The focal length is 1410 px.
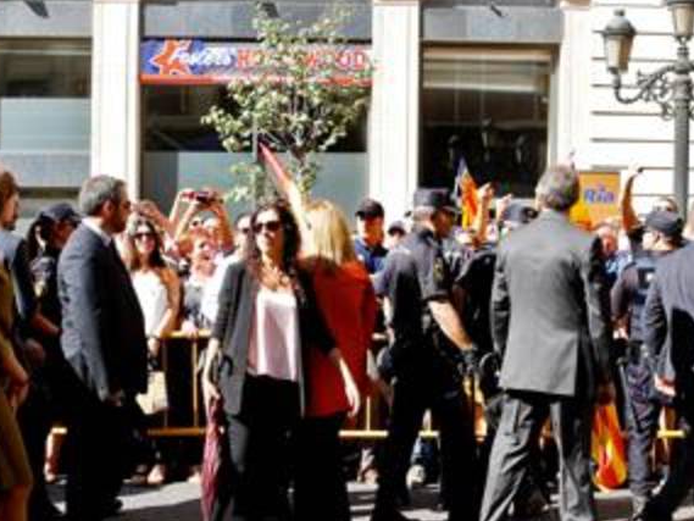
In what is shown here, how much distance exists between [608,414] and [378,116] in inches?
546

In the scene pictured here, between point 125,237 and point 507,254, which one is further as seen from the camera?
point 125,237

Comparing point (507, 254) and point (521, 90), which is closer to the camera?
point (507, 254)

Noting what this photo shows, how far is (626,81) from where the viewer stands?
2292 cm

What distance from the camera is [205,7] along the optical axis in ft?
75.1

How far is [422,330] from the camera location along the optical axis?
8614 millimetres

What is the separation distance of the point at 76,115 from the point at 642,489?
639 inches

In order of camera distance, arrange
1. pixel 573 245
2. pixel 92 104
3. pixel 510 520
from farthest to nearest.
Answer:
1. pixel 92 104
2. pixel 510 520
3. pixel 573 245

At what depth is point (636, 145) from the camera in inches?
908

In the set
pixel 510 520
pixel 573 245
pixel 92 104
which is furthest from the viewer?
pixel 92 104

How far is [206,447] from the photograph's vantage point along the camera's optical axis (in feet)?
25.2

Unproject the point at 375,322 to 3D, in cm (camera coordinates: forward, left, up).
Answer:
(974, -19, -43)

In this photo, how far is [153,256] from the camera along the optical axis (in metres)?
10.4

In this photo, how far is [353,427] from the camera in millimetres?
10334

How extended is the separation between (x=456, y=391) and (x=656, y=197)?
1512 centimetres

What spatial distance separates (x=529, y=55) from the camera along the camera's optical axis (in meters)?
23.6

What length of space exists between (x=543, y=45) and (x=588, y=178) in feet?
29.5

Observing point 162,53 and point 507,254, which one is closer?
point 507,254

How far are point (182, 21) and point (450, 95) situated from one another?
181 inches

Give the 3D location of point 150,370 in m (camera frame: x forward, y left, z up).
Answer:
(10.26, 1.44, -0.80)

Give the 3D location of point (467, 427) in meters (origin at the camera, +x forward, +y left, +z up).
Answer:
(8.52, -0.73, -1.01)

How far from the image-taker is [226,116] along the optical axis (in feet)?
70.8

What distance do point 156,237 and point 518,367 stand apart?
149 inches
